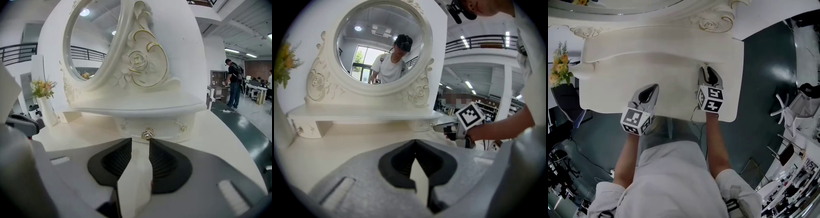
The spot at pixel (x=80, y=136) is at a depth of 0.210 metres.
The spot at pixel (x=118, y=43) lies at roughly 0.175 metres from the camera.
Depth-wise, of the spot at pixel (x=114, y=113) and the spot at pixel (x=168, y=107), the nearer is the spot at pixel (x=168, y=107).
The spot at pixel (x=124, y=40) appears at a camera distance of 0.169 metres.
